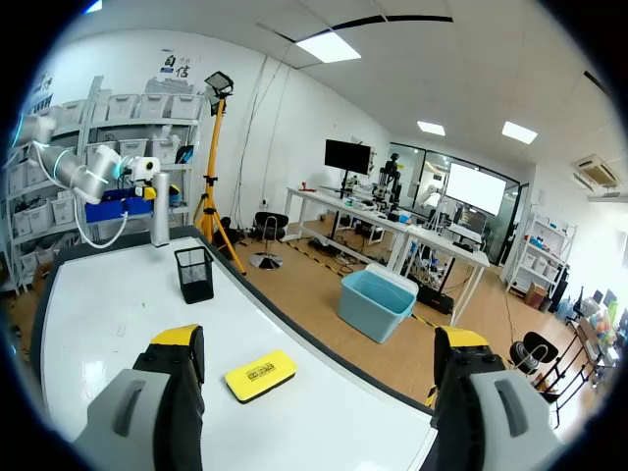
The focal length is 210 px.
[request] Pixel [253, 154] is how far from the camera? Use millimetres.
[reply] roughly 2583 mm
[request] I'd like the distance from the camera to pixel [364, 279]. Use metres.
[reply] roughly 1.701 m
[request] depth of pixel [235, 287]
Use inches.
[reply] roughly 18.7 in
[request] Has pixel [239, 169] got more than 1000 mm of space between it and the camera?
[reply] yes
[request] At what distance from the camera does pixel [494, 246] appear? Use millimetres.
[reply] roughly 4063 mm
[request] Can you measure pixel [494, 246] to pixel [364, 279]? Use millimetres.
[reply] roughly 4893 mm
